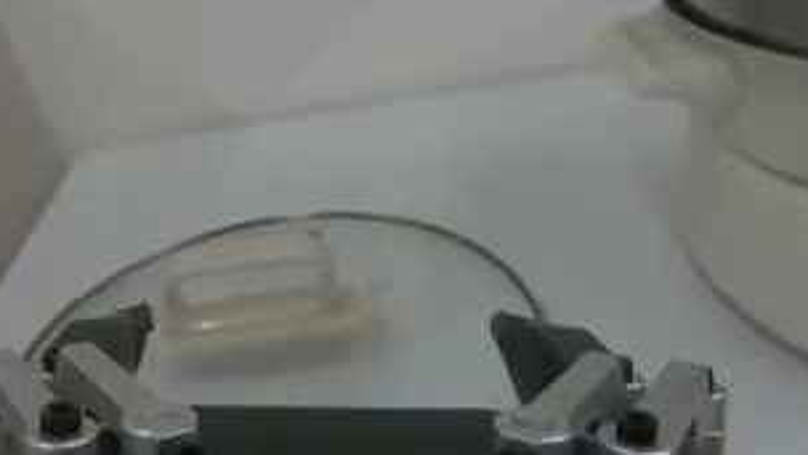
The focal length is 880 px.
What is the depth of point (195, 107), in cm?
75.5
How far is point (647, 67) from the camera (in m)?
0.38
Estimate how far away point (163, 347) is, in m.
0.46
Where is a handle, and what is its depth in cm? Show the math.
Position in the image: (673, 70)
Opposite edges: (644, 94), (684, 42)
Size in pixels = √((684 - 644)² + (94 - 42)²) = 66 px
Actual size ≈ 3.0 cm
Distance = focal length · actual size / size in pixels = 880 · 3.0 / 66 = 40.0 cm
